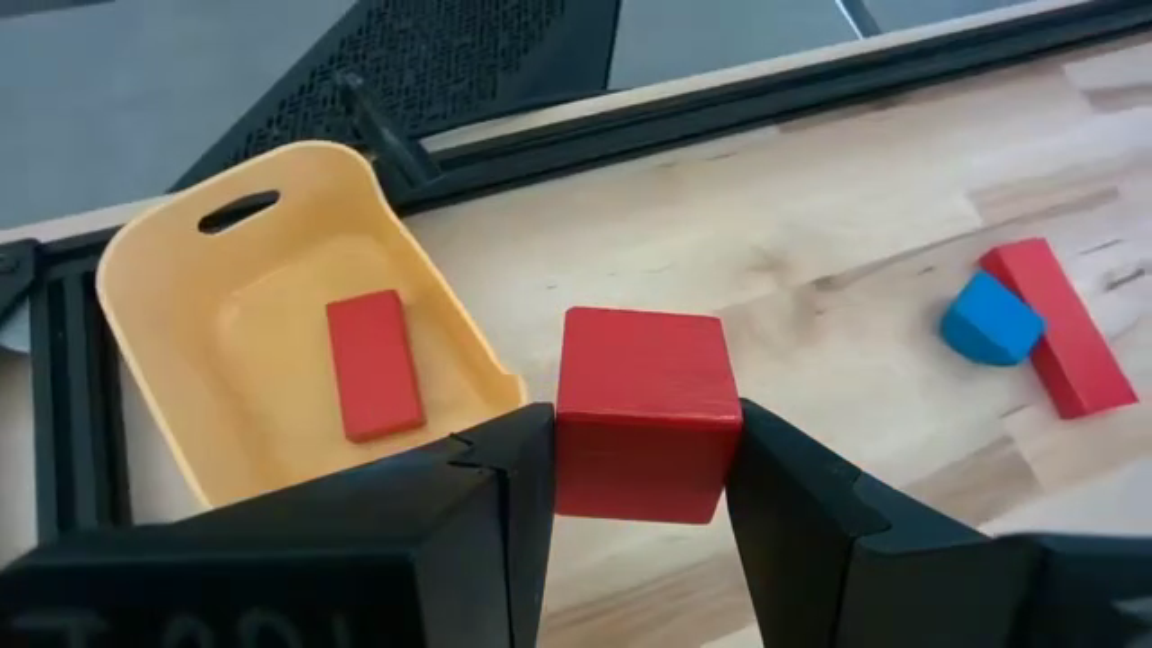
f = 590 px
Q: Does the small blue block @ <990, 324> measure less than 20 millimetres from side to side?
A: No
